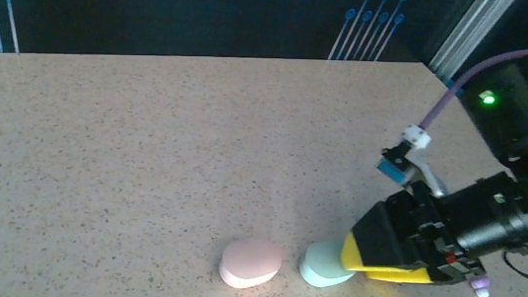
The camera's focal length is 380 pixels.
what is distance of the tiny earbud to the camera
414 mm
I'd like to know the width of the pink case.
58 mm
